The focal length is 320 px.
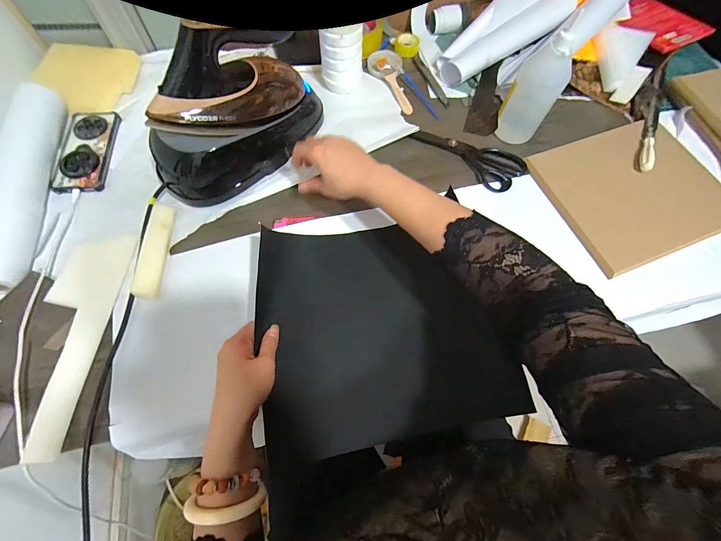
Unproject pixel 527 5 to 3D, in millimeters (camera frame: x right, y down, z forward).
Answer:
(341, -542, 646)

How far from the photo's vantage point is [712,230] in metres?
0.534

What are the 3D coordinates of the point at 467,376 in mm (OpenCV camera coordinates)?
(136, 135, 402)

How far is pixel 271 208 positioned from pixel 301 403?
0.305 meters

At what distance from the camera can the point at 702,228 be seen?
53.7 centimetres

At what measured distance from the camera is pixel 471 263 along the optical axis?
329 millimetres

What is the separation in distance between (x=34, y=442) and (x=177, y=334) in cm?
17.5

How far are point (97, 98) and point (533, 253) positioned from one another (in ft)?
2.555

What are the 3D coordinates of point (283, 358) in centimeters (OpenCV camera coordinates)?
(-10.1, 11.4, 41.3)

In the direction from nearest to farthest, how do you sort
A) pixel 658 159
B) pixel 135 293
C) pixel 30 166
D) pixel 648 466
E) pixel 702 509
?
pixel 702 509, pixel 648 466, pixel 135 293, pixel 30 166, pixel 658 159

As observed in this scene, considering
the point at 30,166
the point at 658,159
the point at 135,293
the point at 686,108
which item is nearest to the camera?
the point at 135,293

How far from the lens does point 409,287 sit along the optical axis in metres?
0.458

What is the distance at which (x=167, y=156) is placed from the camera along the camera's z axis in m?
0.467

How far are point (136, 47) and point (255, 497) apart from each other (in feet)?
2.652

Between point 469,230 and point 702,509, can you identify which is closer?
point 702,509

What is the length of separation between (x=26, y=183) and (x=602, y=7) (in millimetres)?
1036

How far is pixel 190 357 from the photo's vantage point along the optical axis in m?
0.440

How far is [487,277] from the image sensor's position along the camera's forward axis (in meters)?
0.323

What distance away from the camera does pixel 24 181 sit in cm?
47.5

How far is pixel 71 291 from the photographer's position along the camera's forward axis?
41.3 centimetres

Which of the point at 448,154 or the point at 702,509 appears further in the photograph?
the point at 448,154

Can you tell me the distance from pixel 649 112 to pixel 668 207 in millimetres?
206

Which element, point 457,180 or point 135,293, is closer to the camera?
point 135,293
